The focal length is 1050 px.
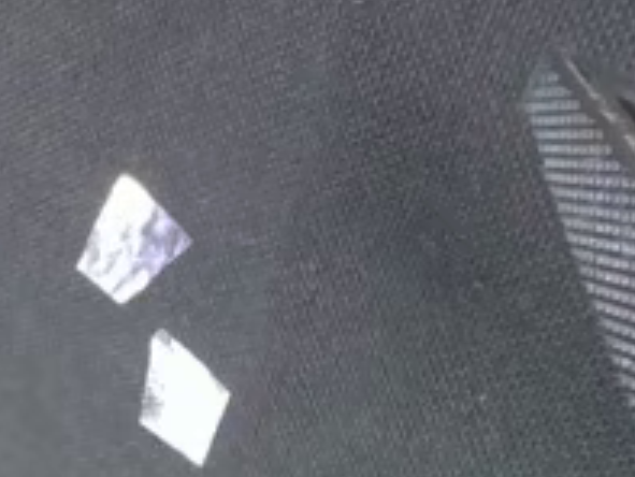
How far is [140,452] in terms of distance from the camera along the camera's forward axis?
0.248 metres

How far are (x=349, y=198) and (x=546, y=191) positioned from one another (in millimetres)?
35

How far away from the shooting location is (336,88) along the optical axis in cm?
19.6

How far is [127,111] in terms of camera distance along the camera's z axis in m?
0.216

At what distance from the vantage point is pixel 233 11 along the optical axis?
19.9cm

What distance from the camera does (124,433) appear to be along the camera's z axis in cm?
24.8

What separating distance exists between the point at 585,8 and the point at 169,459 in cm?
13.4

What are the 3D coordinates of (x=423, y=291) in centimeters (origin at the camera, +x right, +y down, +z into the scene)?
(1.8, 0.9, 20.4)

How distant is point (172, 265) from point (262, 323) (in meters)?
0.023

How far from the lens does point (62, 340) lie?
0.245 meters

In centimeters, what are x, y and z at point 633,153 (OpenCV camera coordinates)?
(3.0, -0.9, 11.3)

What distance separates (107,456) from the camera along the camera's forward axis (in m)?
0.252

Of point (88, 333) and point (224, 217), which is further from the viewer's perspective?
point (88, 333)

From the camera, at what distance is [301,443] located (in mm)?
227

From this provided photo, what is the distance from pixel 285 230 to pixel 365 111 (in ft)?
0.099

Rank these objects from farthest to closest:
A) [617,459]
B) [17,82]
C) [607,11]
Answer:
[17,82], [617,459], [607,11]

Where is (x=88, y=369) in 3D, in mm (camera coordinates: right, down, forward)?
(-53, 31, 245)

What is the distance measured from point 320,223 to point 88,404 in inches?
3.17

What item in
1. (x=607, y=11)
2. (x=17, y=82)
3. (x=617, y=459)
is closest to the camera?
(x=607, y=11)

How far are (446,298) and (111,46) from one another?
0.081 meters

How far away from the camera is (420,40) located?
0.188 m

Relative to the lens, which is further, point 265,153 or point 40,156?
point 40,156
